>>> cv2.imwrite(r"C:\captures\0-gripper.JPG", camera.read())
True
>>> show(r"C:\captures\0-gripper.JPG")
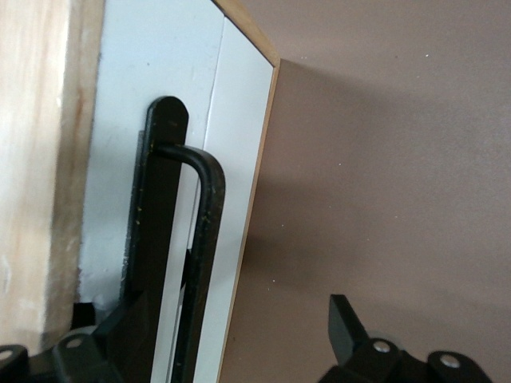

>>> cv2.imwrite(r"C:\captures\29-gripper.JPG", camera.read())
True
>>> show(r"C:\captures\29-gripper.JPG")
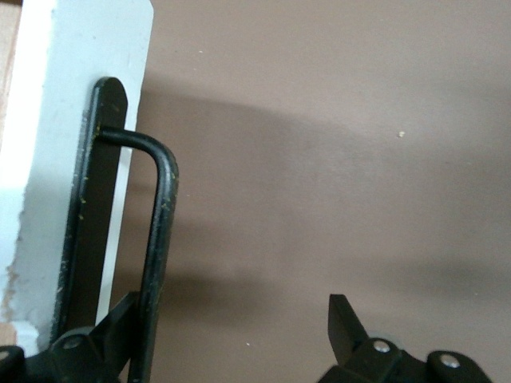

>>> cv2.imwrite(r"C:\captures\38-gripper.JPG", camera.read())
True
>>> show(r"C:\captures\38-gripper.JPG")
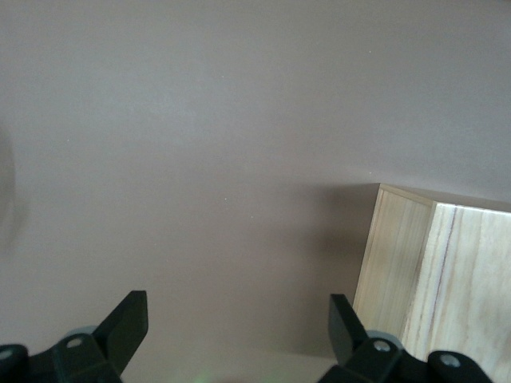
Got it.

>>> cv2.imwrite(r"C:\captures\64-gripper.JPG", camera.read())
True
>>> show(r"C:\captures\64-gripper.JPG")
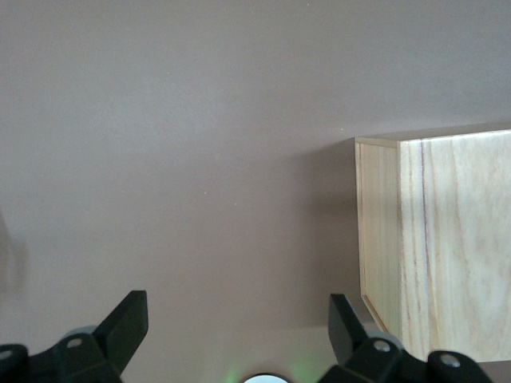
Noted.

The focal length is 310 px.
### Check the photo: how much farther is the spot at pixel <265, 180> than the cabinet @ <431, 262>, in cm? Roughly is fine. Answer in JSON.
{"answer_cm": 20}

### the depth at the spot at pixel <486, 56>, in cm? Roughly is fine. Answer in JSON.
{"answer_cm": 57}

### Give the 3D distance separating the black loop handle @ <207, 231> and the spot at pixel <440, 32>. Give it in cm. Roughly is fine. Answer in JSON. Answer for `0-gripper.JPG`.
{"answer_cm": 24}

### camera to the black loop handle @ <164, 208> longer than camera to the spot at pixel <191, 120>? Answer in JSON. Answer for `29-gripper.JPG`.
{"answer": false}

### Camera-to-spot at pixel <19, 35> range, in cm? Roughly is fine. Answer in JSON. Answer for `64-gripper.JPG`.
{"answer_cm": 59}

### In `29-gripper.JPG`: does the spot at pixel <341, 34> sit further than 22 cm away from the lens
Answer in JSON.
{"answer": true}

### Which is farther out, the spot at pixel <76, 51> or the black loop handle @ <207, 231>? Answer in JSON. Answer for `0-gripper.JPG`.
{"answer": "black loop handle @ <207, 231>"}

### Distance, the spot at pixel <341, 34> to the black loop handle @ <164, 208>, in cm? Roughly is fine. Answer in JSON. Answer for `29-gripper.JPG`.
{"answer_cm": 24}

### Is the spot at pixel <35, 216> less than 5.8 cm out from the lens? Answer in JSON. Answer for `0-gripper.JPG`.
{"answer": false}

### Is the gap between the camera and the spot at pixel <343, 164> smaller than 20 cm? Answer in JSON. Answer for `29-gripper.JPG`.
{"answer": false}

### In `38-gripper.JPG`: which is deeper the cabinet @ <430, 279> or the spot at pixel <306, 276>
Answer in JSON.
{"answer": "spot at pixel <306, 276>"}

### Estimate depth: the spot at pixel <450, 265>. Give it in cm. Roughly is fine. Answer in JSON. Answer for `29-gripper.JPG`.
{"answer_cm": 28}

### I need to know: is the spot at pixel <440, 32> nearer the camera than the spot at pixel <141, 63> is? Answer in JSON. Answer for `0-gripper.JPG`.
{"answer": false}

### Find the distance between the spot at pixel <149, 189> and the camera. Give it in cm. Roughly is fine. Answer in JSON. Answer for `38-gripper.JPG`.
{"answer_cm": 65}

